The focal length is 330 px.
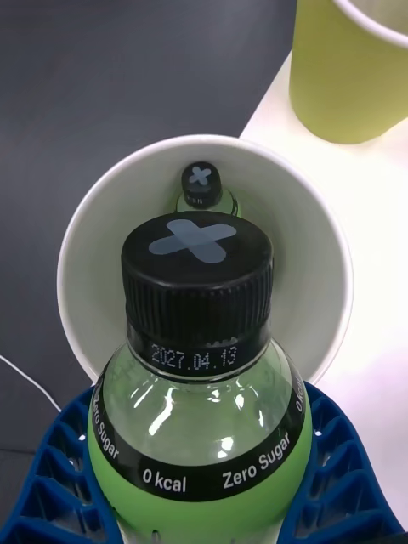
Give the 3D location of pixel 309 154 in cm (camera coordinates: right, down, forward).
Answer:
(14.3, -16.0, 44.5)

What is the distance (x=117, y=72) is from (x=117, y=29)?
64 mm

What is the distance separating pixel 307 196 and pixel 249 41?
35.0 cm

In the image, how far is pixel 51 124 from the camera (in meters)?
0.500

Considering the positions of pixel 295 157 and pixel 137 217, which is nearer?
pixel 137 217

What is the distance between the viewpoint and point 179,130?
471mm

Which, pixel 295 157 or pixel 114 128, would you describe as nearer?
pixel 295 157

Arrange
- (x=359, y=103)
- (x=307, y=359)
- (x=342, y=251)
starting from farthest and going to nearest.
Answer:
1. (x=359, y=103)
2. (x=307, y=359)
3. (x=342, y=251)

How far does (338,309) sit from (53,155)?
46.5 centimetres

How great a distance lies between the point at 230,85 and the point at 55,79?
0.870 ft

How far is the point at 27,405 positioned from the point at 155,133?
0.450 meters

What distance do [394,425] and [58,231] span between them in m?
0.542

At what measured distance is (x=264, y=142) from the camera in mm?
451

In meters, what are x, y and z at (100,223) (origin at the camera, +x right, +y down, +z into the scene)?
(-0.080, -0.039, 0.263)

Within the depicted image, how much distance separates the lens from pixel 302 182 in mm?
224

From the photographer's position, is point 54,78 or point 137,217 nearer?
point 137,217

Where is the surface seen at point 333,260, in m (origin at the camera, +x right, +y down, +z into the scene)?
(0.093, -0.009, 0.236)

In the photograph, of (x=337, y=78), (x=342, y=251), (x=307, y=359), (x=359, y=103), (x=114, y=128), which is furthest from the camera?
(x=114, y=128)

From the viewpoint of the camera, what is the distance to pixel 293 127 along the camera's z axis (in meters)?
0.447

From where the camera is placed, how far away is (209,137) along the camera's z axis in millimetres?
230

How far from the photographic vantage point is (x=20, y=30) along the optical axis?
506 millimetres

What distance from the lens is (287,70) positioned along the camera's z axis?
17.60 inches

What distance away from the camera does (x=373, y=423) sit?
438mm
